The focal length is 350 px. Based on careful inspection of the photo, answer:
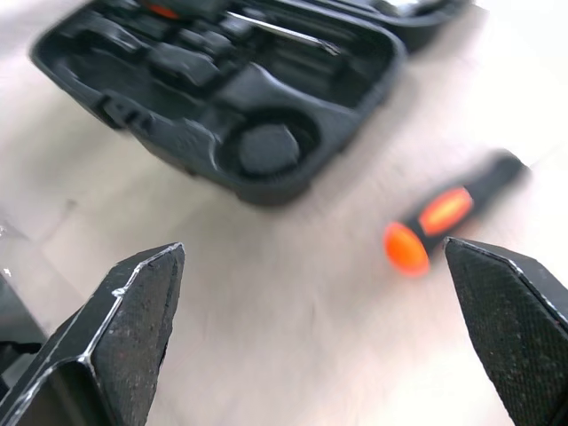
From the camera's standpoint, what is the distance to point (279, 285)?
165mm

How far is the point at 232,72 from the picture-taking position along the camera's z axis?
21.7cm

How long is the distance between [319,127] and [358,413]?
0.134 m

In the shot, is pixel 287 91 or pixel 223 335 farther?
pixel 287 91

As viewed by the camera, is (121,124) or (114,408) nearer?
(114,408)

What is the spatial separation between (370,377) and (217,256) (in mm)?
89

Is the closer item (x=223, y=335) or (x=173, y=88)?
(x=223, y=335)

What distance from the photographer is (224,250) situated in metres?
0.179

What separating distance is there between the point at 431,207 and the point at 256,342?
0.101 metres

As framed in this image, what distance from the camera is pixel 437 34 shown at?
0.679 ft

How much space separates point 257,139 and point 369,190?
66mm

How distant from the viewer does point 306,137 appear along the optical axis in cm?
18.8

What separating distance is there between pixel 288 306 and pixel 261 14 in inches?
7.72

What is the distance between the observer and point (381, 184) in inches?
6.85

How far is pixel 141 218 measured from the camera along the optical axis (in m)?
0.198

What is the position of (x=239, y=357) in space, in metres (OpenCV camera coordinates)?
(-0.018, 0.064, 0.155)

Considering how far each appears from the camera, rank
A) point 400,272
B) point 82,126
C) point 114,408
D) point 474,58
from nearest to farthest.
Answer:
point 114,408
point 400,272
point 474,58
point 82,126

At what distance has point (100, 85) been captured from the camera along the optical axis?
0.229 meters

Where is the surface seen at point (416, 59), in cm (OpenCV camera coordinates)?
(8.0, -8.9, 20.1)

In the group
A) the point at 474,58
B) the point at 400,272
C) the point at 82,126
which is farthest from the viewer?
the point at 82,126

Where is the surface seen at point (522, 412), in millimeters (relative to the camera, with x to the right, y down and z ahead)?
(48, 39, 68)

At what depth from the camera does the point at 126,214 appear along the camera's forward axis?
201mm
